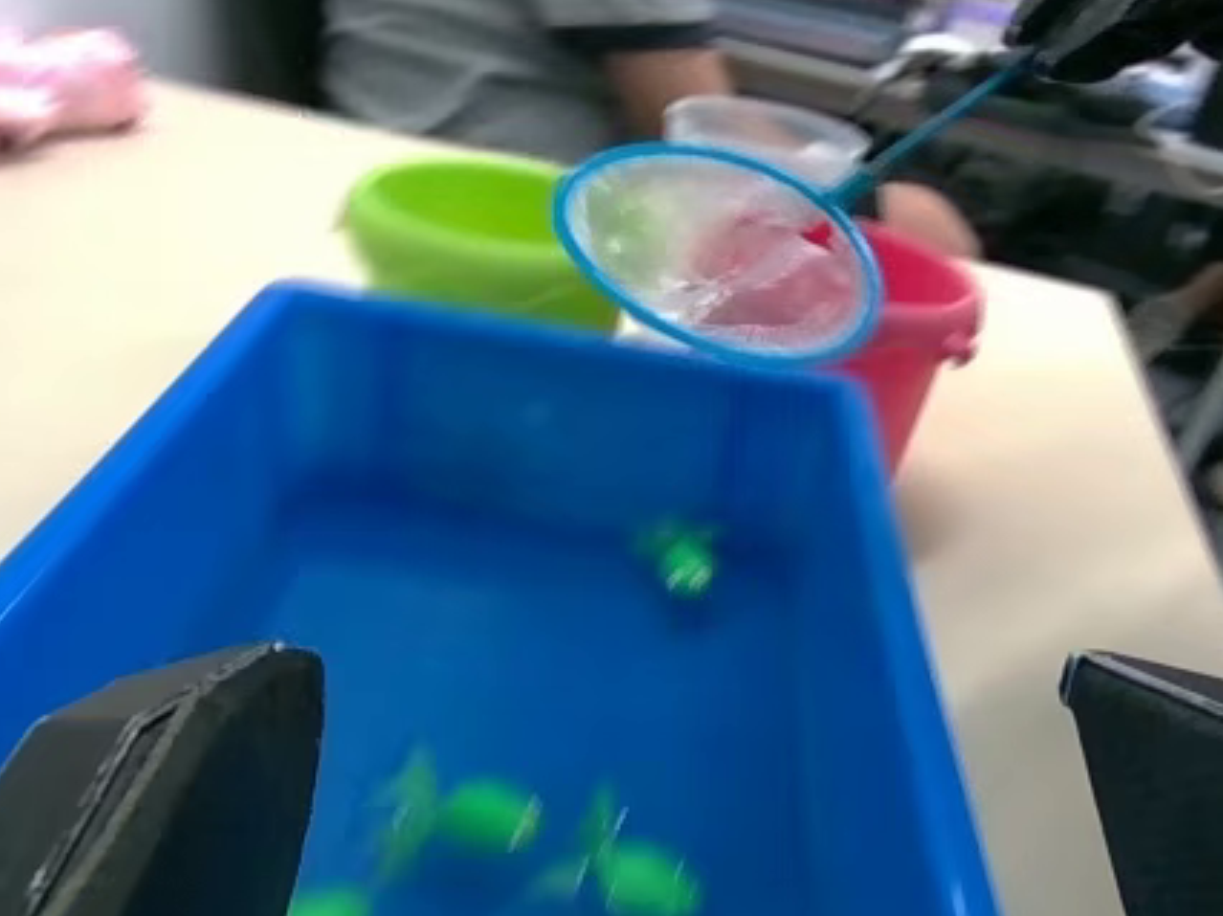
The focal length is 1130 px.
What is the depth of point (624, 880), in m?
0.256
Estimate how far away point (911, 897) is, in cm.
20.2
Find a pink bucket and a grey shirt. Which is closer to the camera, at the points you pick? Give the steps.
Pink bucket: at (931, 323), depth ~ 34.8 cm
Grey shirt: at (466, 35), depth ~ 95.7 cm
Comparison: 34.8 < 95.7
Answer: pink bucket
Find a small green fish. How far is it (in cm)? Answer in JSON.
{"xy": [337, 911], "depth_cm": 24.3}
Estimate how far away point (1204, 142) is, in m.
1.214
